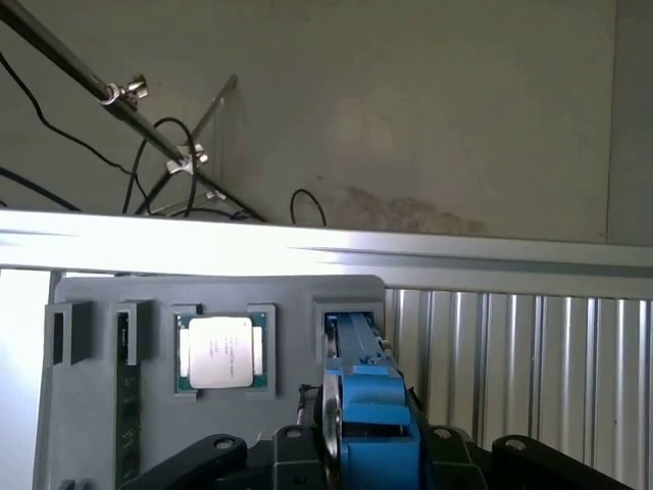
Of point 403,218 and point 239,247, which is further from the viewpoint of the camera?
point 403,218

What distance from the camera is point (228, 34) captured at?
111.9 cm

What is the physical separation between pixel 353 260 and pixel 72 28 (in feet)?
4.126

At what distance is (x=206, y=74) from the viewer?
1.106 meters

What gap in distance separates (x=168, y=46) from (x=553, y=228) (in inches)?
47.40

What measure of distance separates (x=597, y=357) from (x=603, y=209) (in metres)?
1.095

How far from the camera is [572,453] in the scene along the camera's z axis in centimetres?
27.5

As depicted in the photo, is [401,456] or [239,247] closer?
[401,456]

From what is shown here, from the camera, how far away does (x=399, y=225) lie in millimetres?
1120

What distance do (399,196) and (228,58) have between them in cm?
61.4

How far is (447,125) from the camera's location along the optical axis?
1.149m

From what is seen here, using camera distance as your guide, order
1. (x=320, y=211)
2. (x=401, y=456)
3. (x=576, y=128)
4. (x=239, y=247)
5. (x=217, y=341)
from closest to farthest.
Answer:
(x=401, y=456), (x=217, y=341), (x=239, y=247), (x=320, y=211), (x=576, y=128)

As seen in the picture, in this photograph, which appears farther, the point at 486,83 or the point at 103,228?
the point at 486,83

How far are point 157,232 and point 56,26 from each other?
1.210m

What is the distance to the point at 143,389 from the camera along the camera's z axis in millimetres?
246

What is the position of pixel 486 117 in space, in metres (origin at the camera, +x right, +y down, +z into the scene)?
(0.466, -0.383, 1.160)

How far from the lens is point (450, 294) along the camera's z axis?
0.274m

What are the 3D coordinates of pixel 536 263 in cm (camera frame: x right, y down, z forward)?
(14.7, 1.0, 27.9)

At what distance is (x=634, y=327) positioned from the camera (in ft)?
0.930

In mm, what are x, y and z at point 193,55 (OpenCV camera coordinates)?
(-368, -540, 1108)

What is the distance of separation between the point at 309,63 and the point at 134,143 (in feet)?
1.746

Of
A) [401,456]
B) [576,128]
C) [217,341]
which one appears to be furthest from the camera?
[576,128]

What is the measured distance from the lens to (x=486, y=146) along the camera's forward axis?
115.3 cm
